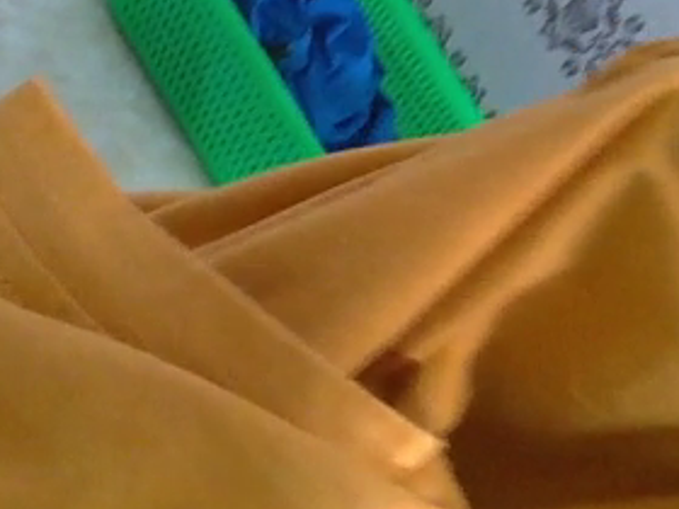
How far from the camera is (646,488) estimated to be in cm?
16.6

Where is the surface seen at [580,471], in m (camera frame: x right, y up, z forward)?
(0.041, -0.037, 0.169)

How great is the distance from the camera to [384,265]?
151 mm

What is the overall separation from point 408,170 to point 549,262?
0.087 feet

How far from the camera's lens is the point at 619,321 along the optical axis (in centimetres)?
15.4

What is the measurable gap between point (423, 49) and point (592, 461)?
2.035 ft

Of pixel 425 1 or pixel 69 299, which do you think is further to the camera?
pixel 425 1

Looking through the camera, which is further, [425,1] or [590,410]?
[425,1]

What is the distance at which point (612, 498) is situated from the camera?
0.17 metres

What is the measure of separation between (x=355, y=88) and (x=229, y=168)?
0.12m

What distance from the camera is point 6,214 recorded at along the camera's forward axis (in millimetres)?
147

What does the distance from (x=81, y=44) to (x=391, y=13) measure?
0.886ft

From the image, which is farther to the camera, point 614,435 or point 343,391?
point 614,435

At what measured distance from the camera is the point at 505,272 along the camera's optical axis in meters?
0.15

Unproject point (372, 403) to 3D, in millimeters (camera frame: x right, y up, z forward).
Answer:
(4, -20, 133)

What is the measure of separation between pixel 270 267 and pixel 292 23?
19.41 inches

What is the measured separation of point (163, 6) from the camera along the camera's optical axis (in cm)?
58.5

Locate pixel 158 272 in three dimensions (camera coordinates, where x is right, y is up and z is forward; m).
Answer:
(-0.027, -0.003, 0.141)

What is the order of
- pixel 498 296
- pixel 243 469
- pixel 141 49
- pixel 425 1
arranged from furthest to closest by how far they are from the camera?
pixel 425 1 > pixel 141 49 > pixel 498 296 > pixel 243 469

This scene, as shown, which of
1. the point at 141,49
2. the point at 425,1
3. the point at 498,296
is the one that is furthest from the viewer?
the point at 425,1

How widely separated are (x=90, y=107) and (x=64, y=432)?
18.36 inches

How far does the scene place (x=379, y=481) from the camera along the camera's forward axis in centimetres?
13.3

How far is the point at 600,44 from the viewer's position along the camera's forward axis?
28.54 inches
